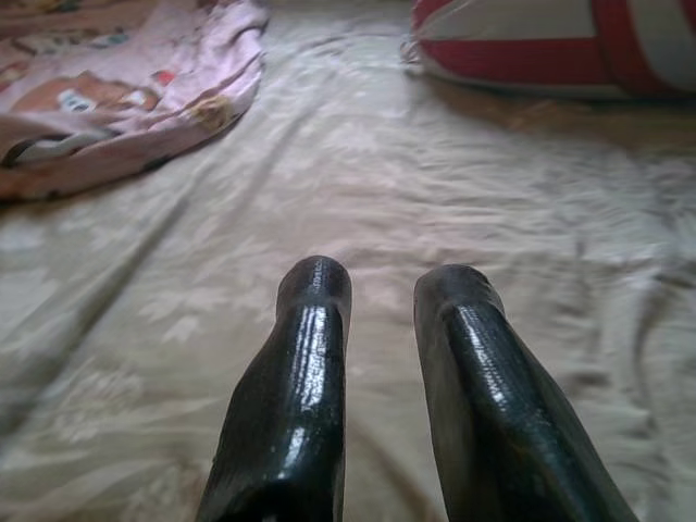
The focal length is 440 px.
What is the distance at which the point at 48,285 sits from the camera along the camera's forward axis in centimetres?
40.3

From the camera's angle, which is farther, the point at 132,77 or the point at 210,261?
the point at 132,77

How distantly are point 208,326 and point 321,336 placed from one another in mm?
326

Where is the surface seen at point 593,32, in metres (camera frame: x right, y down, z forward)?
(0.359, -0.338, 0.623)

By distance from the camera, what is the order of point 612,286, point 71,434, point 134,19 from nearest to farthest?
point 71,434 < point 612,286 < point 134,19

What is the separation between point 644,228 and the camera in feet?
1.54

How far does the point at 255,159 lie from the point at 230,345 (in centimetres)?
30.4

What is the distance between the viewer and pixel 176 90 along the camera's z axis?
0.68 meters

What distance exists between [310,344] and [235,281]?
36.1 cm

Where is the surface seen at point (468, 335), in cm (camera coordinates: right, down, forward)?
(1.9, 1.1, 6.9)

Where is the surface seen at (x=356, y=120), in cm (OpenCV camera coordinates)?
(1.5, -22.5, 67.9)

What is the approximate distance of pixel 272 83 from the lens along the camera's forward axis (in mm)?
777

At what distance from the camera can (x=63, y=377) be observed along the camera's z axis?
33.5 cm

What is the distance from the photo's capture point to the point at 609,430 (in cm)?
30.5

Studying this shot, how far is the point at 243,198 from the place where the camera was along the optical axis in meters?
0.51

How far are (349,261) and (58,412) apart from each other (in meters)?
0.27

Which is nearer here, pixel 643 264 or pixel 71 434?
pixel 71 434

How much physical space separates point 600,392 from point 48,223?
21.89 inches

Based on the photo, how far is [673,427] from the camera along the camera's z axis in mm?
308

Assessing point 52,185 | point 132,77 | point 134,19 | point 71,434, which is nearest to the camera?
point 71,434

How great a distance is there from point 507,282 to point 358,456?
217 mm

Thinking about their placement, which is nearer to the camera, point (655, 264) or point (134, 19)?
point (655, 264)

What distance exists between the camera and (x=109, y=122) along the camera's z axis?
0.55 meters
